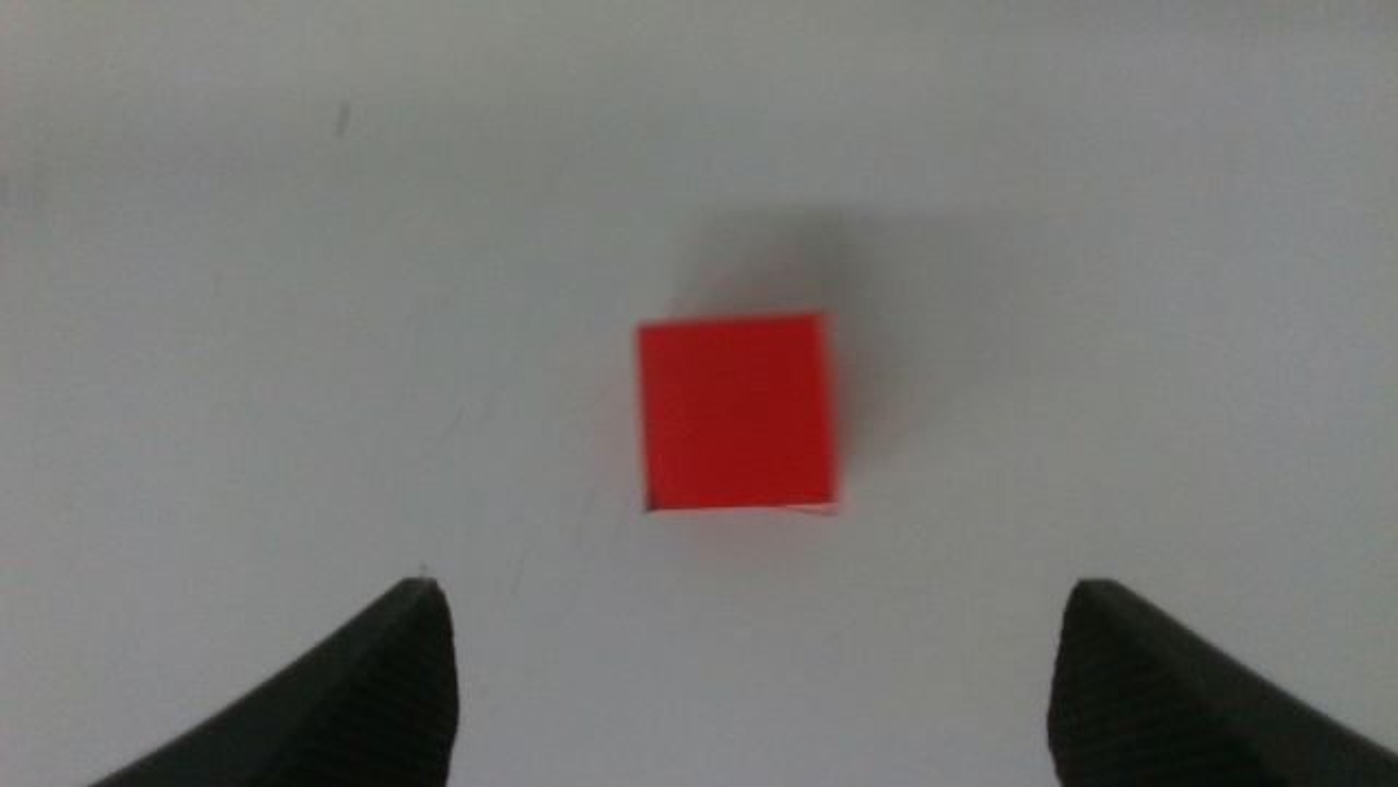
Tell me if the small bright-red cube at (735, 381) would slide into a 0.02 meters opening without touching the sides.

No

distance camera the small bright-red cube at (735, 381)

Around 25.1 centimeters

